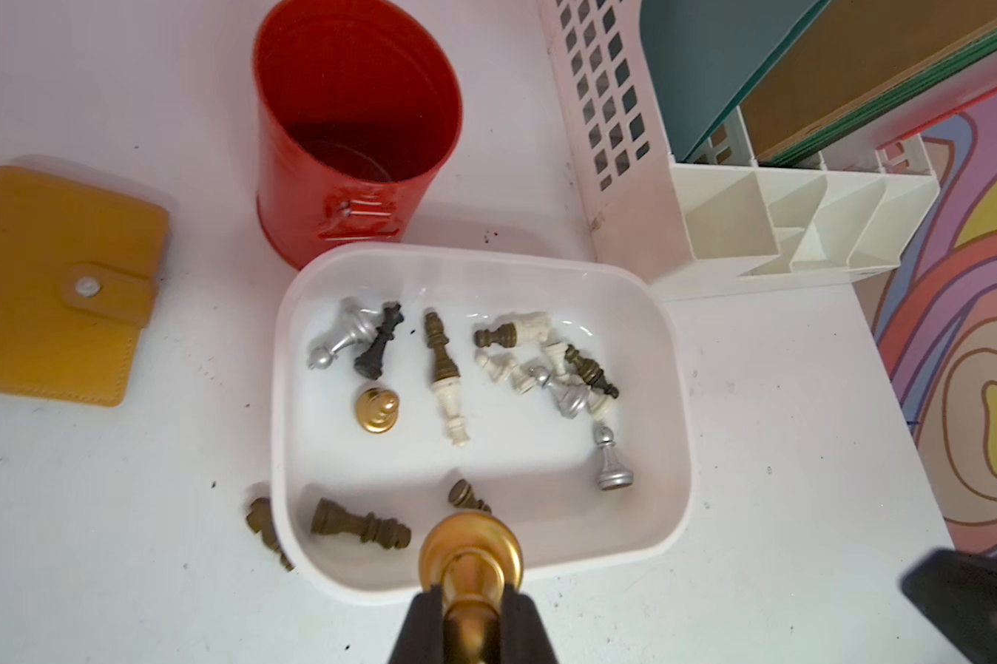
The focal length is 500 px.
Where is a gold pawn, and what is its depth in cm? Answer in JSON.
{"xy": [471, 557], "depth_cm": 10.7}
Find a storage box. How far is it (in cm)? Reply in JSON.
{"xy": [671, 382], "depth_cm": 33.2}
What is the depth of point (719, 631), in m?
0.362
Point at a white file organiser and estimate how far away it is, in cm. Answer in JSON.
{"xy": [600, 60], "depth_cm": 40.1}
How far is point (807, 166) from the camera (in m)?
0.405
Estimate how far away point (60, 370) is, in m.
0.237
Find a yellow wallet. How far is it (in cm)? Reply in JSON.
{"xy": [46, 281], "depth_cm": 24.2}
